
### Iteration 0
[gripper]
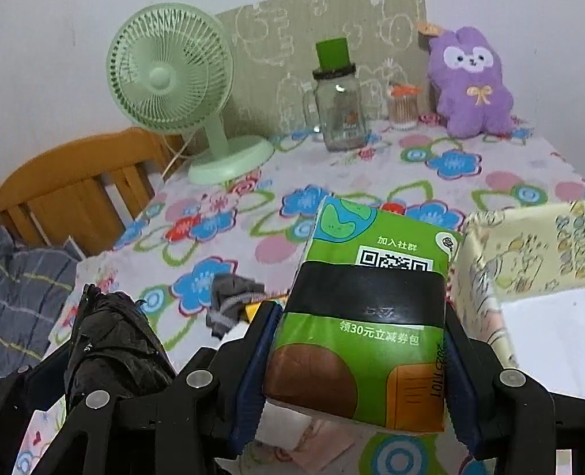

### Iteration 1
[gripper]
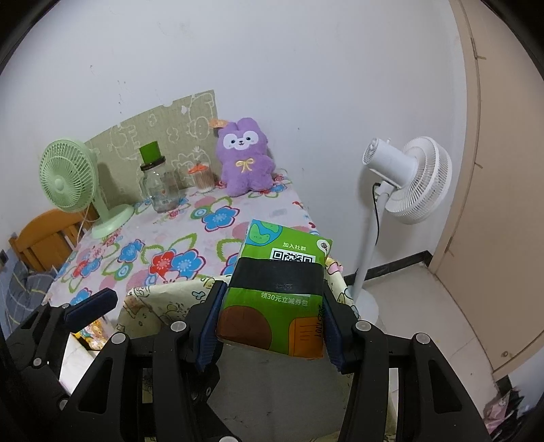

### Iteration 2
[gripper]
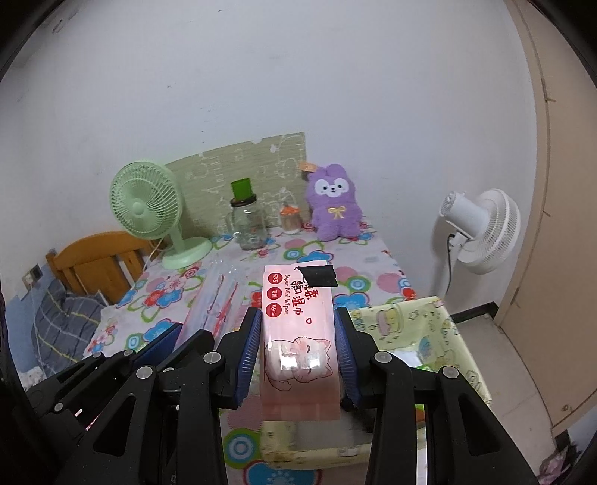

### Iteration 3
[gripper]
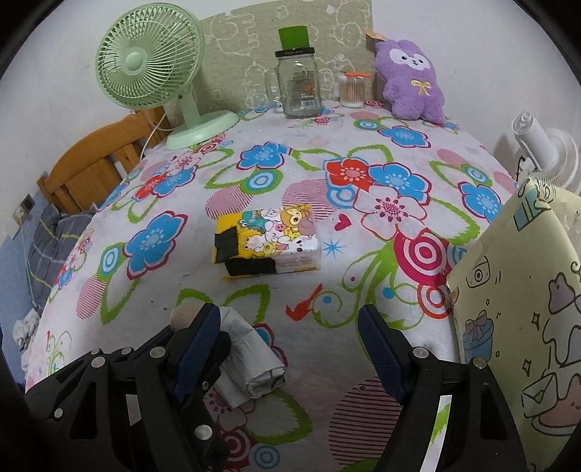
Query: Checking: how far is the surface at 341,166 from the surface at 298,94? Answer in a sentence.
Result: The surface at 341,166 and the surface at 298,94 sit about 20.4 centimeters from each other.
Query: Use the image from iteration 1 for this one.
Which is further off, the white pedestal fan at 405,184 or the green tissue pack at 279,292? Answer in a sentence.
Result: Seen from the camera, of the white pedestal fan at 405,184 and the green tissue pack at 279,292 the further one is the white pedestal fan.
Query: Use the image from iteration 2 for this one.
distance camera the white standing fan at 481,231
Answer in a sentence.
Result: The white standing fan at 481,231 has a depth from the camera of 52.3 centimeters.
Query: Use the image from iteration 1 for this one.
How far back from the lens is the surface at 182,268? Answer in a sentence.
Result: The depth of the surface at 182,268 is 32.7 centimeters.
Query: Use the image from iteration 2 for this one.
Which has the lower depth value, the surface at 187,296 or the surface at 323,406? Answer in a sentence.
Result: In the comparison between the surface at 187,296 and the surface at 323,406, the closer to the camera is the surface at 323,406.
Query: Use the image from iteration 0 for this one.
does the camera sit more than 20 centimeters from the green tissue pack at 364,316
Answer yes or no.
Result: no
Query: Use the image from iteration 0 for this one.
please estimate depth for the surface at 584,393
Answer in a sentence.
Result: The camera sees the surface at 584,393 at a depth of 16.4 centimeters.
